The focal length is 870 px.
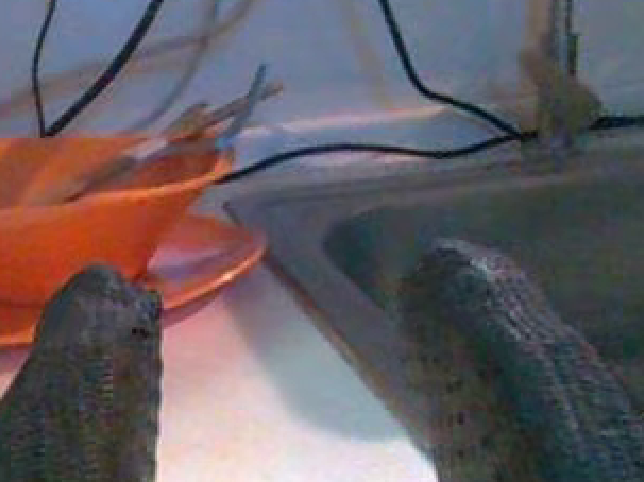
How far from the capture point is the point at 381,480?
0.267 m

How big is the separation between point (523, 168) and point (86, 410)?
60.0cm

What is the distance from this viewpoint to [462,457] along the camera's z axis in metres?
0.084

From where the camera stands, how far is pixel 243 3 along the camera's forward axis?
605 mm

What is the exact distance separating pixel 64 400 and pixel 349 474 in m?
0.211

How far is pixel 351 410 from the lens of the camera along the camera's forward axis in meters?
0.310

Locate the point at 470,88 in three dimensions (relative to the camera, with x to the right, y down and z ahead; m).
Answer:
(0.114, -0.118, 0.684)

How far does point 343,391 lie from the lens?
0.325 m

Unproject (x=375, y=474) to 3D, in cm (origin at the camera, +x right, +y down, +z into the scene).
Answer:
(1.6, 7.3, 27.1)

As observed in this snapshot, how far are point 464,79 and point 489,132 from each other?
0.046 m

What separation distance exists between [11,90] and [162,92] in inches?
4.17

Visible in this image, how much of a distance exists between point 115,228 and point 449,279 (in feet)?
0.986

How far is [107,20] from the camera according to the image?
1.882 feet

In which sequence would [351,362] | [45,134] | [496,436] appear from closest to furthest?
[496,436] → [351,362] → [45,134]

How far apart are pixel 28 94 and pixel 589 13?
441 mm

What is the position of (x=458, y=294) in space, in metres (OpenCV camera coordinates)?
(0.013, 0.005, 0.088)

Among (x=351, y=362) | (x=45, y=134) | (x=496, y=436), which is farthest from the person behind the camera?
(x=45, y=134)

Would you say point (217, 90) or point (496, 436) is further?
point (217, 90)

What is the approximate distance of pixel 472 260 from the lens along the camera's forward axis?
0.090 meters

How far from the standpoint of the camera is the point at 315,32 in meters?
0.633

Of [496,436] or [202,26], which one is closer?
[496,436]

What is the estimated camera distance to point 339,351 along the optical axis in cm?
35.8
